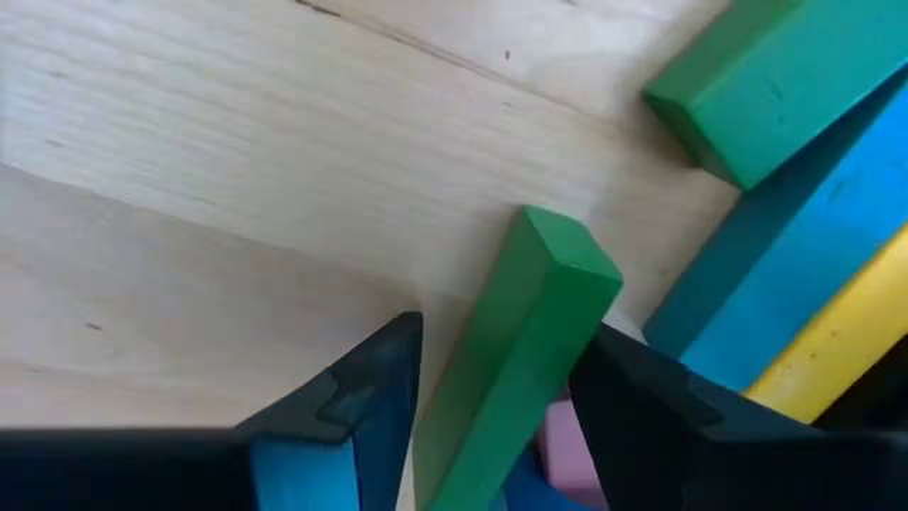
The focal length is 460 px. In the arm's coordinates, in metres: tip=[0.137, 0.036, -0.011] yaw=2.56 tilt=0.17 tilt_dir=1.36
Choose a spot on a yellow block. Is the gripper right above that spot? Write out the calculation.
Yellow block: at (859, 325)
Going straight down, the gripper lands at: (495, 330)
Offset right in the picture ≈ 0.081 m
Offset up in the picture ≈ 0.006 m
Picture right, in the arm's axes = (cos(yaw), sin(yaw)) = (cos(2.56), sin(2.56)) = (-0.836, 0.549)
Picture up, in the arm's axes = (-sin(yaw), cos(yaw)) = (-0.549, -0.836)
Move = offset right × picture right + offset up × picture up = 0.081 × (-0.836, 0.549) + 0.006 × (-0.549, -0.836) = (-0.071, 0.039) m
Goal = tip + move = (0.137, 0.036) + (-0.071, 0.039) = (0.066, 0.075) m
Distance to move = √((-0.071)² + 0.039²) = 0.081 m
Lined up (within 0.02 m)? 0.081 ≥ 0.02, so no
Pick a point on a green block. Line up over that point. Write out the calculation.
Green block: at (554, 286)
Going straight down, the gripper lands at: (495, 330)
Offset right in the picture ≈ 0.005 m
Offset up in the picture ≈ 0.026 m
Picture right, in the arm's axes = (cos(yaw), sin(yaw)) = (cos(2.56), sin(2.56)) = (-0.836, 0.549)
Picture up, in the arm's axes = (-sin(yaw), cos(yaw)) = (-0.549, -0.836)
Move = offset right × picture right + offset up × picture up = 0.005 × (-0.836, 0.549) + 0.026 × (-0.549, -0.836) = (-0.018, -0.019) m
Goal = tip + move = (0.137, 0.036) + (-0.018, -0.019) = (0.119, 0.017) m
Distance to move = √((-0.018)² + (-0.019)²) = 0.026 m
Already lined up (within 0.02 m)? 0.026 ≥ 0.02, so no
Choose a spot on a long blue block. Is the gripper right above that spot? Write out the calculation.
Long blue block: at (802, 232)
Going straight down, the gripper lands at: (495, 330)
Offset right in the picture ≈ 0.056 m
Offset up in the picture ≈ 0.031 m
Picture right, in the arm's axes = (cos(yaw), sin(yaw)) = (cos(2.56), sin(2.56)) = (-0.836, 0.549)
Picture up, in the arm's axes = (-sin(yaw), cos(yaw)) = (-0.549, -0.836)
Move = offset right × picture right + offset up × picture up = 0.056 × (-0.836, 0.549) + 0.031 × (-0.549, -0.836) = (-0.064, 0.005) m
Goal = tip + move = (0.137, 0.036) + (-0.064, 0.005) = (0.073, 0.041) m
Distance to move = √((-0.064)² + 0.005²) = 0.064 m
Lined up (within 0.02 m)? 0.064 ≥ 0.02, so no
